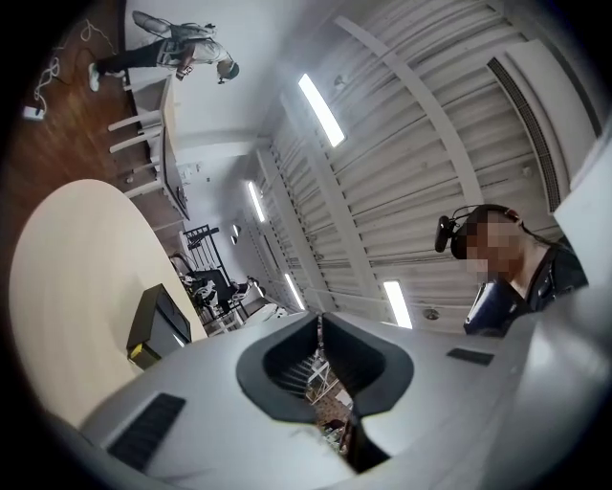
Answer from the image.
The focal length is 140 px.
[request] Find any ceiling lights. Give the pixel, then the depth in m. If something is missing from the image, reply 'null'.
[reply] 319,110, 1.30 metres
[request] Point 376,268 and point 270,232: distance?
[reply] Just about 3.56 metres.
